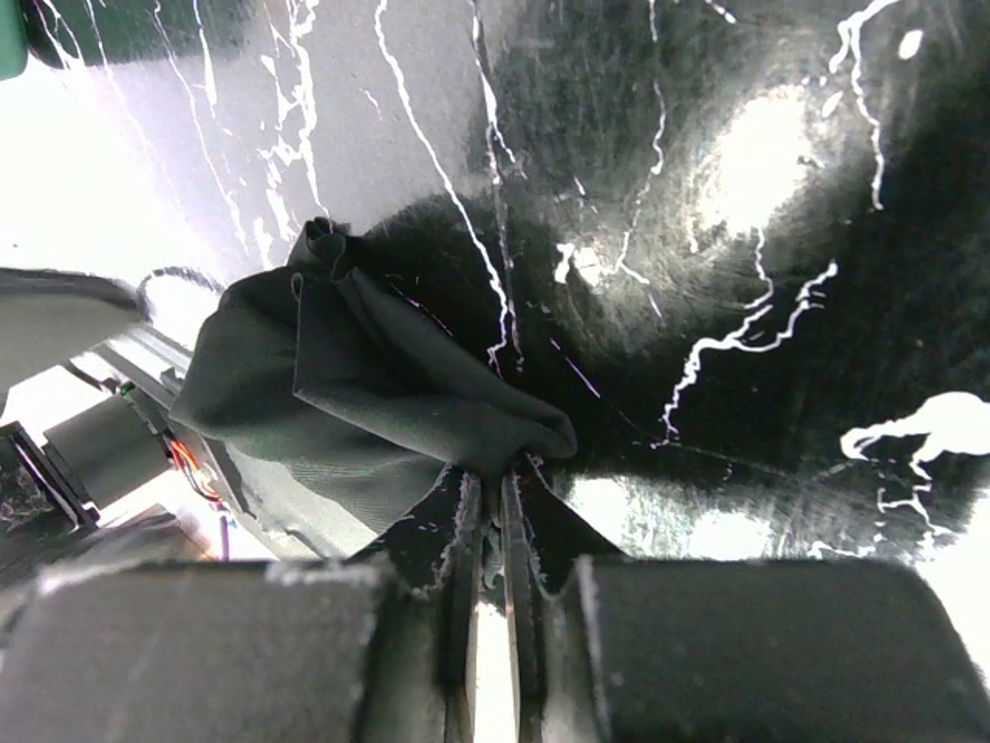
The gripper tips — how far from the black fabric at pixel (320, 375) (centimeters)? Roughly is fine. Answer: 5
